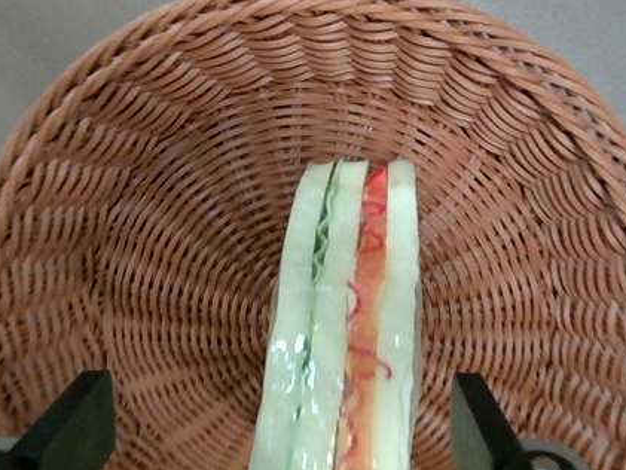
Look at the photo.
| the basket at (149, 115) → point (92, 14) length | 64 mm |
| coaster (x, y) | no coaster visible |
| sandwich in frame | Y |
